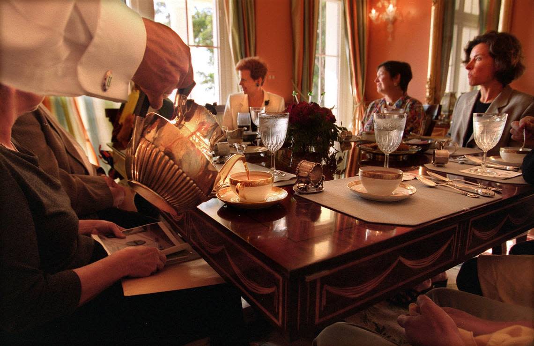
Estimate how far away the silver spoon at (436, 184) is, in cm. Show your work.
Opposite edges: (415, 176), (477, 198)
Real size parallel to the image plane ≈ 19.7 cm
Apparent size = √((477 - 415)² + (198 - 176)²) = 66 px
Focal length ≈ 330 px
Distance from the camera = focal length · real size / apparent size = 330 · 19.7 / 66 = 98.5 cm
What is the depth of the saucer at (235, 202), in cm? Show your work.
Opposite edges: (216, 197), (287, 197)
Real size parallel to the image plane ≈ 17.9 cm
Apparent size = 287 - 216 = 71 px
Distance from the camera = focal length · real size / apparent size = 330 · 17.9 / 71 = 83.2 cm
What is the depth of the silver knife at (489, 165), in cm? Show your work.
Opposite edges: (451, 159), (520, 168)
Real size parallel to the image plane ≈ 27.8 cm
Apparent size = √((520 - 451)² + (168 - 159)²) = 70 px
Distance from the camera = focal length · real size / apparent size = 330 · 27.8 / 70 = 131.1 cm
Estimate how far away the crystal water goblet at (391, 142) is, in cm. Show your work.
Opposite edges: (387, 112), (387, 167)
Real size parallel to the image plane ≈ 18.6 cm
Apparent size = 167 - 112 = 55 px
Distance from the camera = focal length · real size / apparent size = 330 · 18.6 / 55 = 111.6 cm
